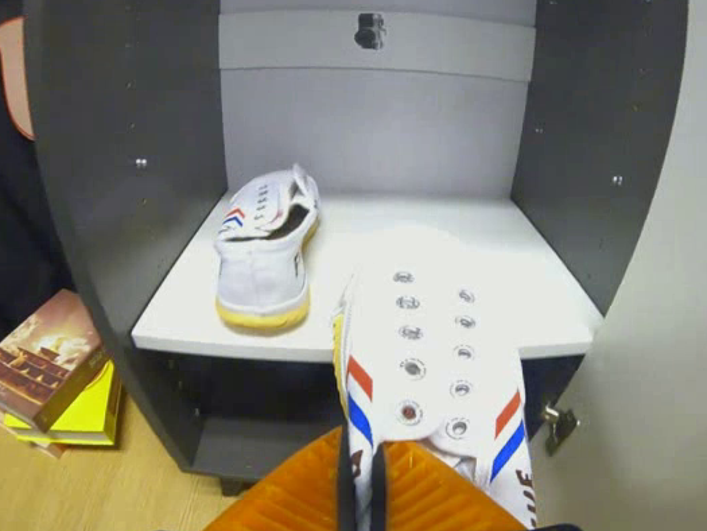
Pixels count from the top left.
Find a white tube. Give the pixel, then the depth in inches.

not in the image

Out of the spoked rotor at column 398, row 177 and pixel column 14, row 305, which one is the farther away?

not in this picture

Find the distance between the shelf at column 550, row 306 and the camera.

13 inches

Give the pixel coordinates of the open shoe cabinet.

column 123, row 82

